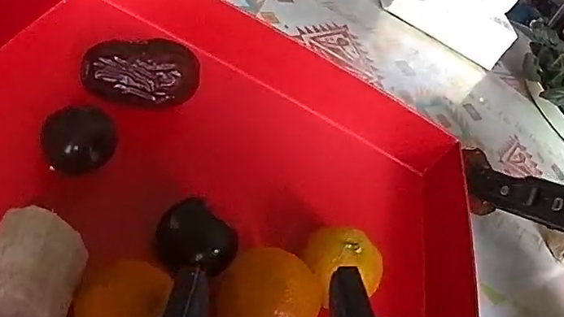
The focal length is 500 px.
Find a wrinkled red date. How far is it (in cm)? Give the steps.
Pixel: (157, 75)
Edges: (80, 73), (198, 73)
Size in the image = 198 - 80 = 118 px
Actual size ≈ 5.1 cm
Distance from the camera = focal length × actual size / size in the image = 500 × 5.1 / 118 = 21.6 cm
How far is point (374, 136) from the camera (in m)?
0.279
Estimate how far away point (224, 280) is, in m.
0.154
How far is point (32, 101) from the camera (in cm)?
19.1
